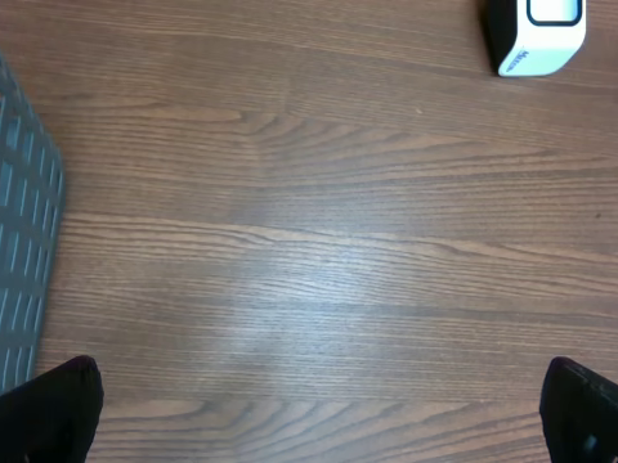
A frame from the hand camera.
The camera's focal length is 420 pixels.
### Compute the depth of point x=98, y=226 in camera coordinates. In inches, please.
15.2 inches.

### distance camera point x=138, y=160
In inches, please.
16.0 inches.

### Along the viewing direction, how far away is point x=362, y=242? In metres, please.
0.424 metres.

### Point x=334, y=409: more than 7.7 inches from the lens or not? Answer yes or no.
Yes.

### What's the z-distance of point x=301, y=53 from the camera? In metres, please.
0.464 metres.

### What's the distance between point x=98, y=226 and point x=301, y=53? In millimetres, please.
280 millimetres.

